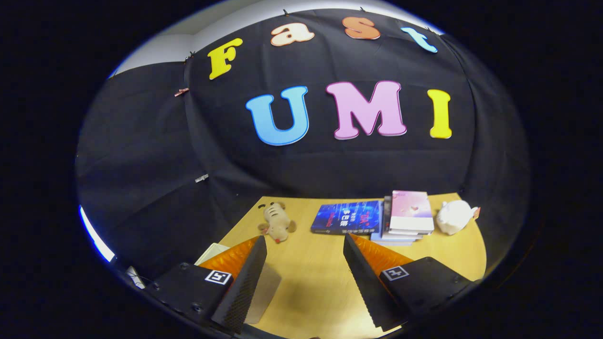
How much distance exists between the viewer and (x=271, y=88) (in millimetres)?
727

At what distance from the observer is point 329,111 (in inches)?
27.44

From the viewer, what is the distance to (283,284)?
363 millimetres

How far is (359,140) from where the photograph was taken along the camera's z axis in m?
0.71

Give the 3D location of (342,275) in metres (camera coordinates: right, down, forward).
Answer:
(0.126, 0.373, 0.366)

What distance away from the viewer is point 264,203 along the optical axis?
0.93 meters

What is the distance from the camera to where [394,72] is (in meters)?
0.51

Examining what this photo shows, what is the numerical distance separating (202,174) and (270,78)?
2.906ft

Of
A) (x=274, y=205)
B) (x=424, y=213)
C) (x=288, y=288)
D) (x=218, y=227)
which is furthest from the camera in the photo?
(x=218, y=227)

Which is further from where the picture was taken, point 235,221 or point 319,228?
point 235,221

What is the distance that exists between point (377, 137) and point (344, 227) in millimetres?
490

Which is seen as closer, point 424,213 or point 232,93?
point 424,213

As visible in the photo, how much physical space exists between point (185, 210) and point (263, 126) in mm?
822

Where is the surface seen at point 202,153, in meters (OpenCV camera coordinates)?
(-0.737, -0.149, 0.997)

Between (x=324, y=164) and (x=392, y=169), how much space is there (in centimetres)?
36.0

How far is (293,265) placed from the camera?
0.44 metres

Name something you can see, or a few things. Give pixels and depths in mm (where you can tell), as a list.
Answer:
- blue book [346, 217]: 580 mm
- wooden table [320, 284]: 346 mm
- small plush toy [277, 221]: 625 mm
- white figurine [455, 216]

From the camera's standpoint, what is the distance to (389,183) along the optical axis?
2.427 feet
